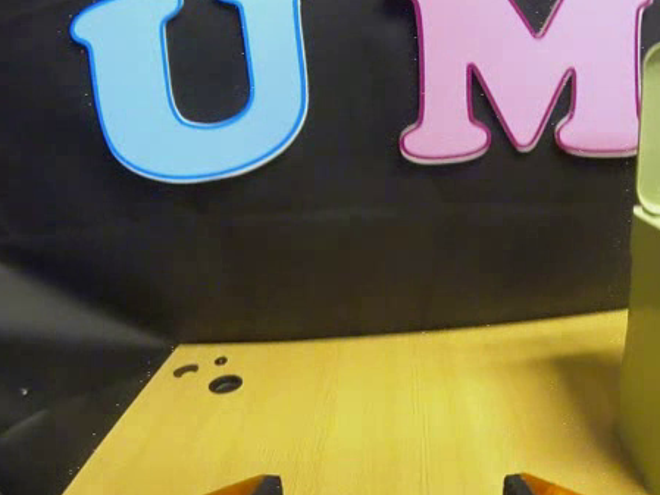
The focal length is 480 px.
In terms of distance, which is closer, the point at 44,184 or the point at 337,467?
the point at 337,467

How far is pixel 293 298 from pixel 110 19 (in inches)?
20.43

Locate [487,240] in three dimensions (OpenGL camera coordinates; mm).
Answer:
(215, 13, -620)

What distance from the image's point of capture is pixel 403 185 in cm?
59.1

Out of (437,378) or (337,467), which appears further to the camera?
(437,378)

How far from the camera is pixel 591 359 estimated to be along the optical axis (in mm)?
575

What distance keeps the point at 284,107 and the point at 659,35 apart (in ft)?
1.679

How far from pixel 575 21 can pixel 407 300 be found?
1.650 ft

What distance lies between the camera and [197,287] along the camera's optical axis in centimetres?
69.2

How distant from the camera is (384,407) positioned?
0.562 meters

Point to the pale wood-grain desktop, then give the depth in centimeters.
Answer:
[385, 423], 53.1 centimeters

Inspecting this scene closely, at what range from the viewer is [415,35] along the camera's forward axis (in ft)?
1.649

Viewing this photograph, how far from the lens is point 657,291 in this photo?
0.347 m

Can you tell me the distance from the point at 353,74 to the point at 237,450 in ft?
1.740

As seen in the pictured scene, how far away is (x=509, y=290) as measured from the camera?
65.6cm

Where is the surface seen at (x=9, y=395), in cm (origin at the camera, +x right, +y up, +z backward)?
(-59.1, -28.4, -66.9)

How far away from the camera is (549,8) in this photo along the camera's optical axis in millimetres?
466

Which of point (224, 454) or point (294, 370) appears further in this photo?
point (294, 370)
